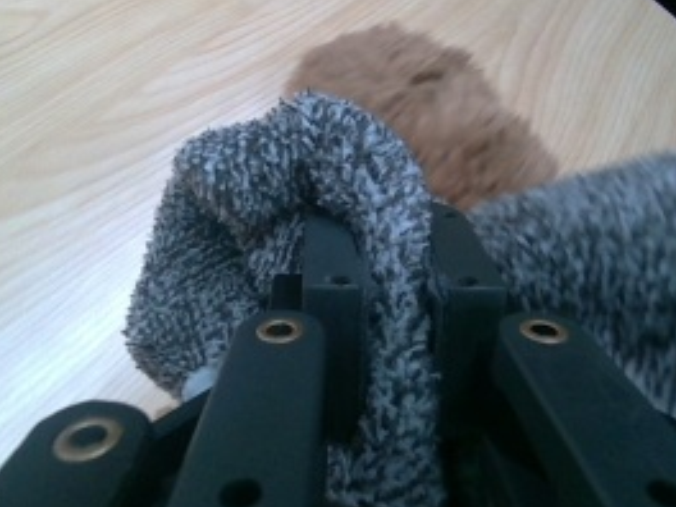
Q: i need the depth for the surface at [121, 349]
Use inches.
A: 7.1 in.
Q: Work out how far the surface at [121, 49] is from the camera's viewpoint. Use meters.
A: 0.227 m.
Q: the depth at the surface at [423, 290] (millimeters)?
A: 92 mm.
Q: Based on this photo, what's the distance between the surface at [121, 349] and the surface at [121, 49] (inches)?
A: 4.9 in.
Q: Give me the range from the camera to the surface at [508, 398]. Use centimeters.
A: 7.2 cm.
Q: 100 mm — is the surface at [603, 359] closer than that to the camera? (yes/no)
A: Yes.
